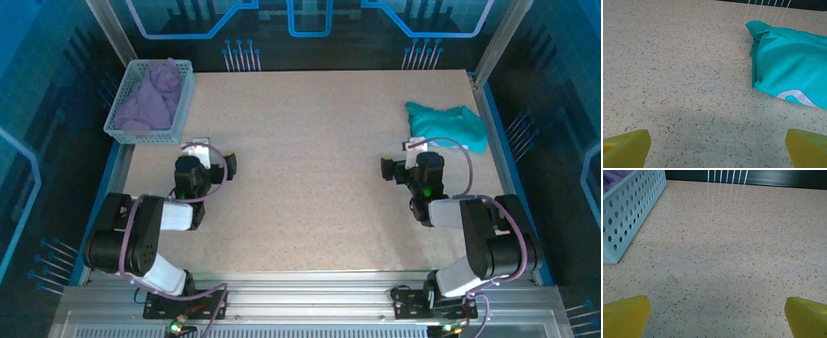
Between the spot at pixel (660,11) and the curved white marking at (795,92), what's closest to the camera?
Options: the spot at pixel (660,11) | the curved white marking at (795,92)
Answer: the curved white marking at (795,92)
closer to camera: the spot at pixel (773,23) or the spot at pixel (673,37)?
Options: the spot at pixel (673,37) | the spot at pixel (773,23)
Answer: the spot at pixel (673,37)
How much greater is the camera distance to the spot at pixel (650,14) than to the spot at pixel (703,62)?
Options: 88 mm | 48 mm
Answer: 88 mm
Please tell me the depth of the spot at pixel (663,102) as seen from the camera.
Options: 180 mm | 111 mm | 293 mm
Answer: 180 mm
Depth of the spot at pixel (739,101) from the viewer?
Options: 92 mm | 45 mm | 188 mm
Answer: 188 mm
